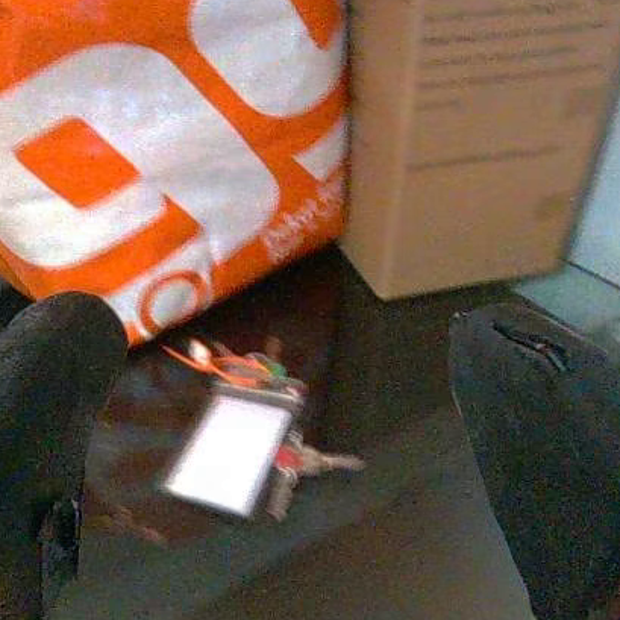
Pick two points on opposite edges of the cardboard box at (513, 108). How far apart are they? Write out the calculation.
Physical span ≈ 18.6 cm
Endpoints: (353, 105), (608, 110)
Span in the image = √((608 - 353)² + (110 - 105)²) = 255 px
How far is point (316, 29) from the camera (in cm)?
42.0
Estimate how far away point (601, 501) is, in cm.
6.4
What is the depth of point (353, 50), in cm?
45.5
